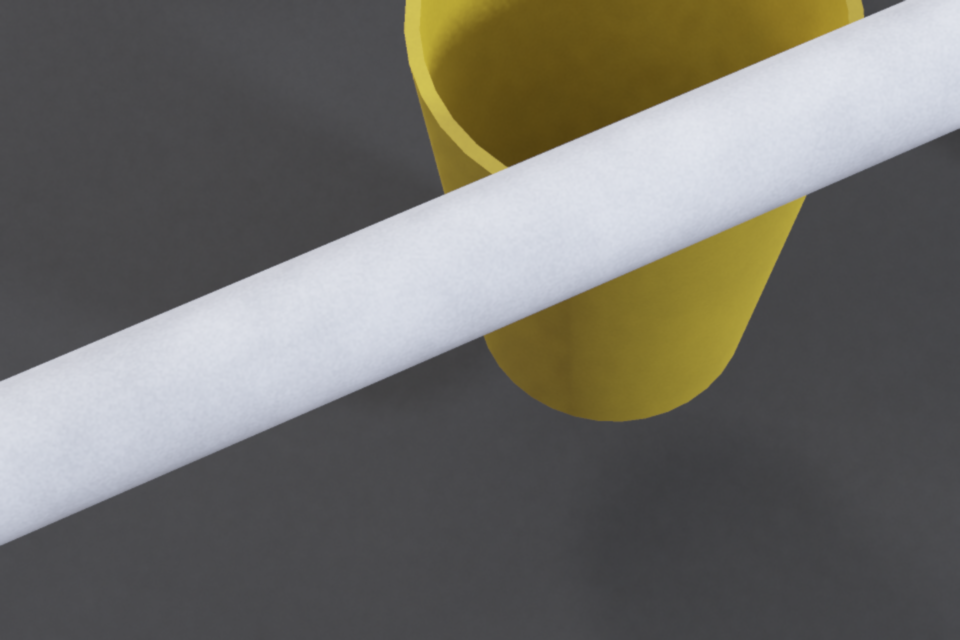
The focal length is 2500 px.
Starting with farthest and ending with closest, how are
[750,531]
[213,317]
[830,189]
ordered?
1. [830,189]
2. [750,531]
3. [213,317]

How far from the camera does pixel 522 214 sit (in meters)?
0.435

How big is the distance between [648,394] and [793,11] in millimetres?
95

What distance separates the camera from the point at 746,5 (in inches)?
20.99

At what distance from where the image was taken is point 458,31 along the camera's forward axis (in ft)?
1.716

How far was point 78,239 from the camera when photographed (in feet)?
2.139

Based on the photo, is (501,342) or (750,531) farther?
(750,531)

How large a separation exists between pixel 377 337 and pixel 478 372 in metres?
0.204

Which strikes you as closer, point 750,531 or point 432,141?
point 432,141

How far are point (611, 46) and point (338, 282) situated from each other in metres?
0.152

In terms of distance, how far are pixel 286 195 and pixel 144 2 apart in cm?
7.5

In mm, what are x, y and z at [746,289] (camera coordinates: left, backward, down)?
(-56, -528, -6)

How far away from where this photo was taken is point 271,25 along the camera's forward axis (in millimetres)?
684

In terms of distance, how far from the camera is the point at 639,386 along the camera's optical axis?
0.556 m

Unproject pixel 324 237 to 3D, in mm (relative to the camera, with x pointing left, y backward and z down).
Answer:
(41, -652, -22)

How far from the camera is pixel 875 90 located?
0.448 m

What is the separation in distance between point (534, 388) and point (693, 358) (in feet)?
0.138

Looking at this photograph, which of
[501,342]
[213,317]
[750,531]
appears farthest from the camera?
[750,531]

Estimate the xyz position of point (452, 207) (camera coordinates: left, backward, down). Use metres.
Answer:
(0.005, -0.437, -0.020)

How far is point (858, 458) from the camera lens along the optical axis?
621 mm

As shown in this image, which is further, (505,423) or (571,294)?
(505,423)

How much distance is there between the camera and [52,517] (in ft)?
1.390

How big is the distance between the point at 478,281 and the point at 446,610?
187 mm
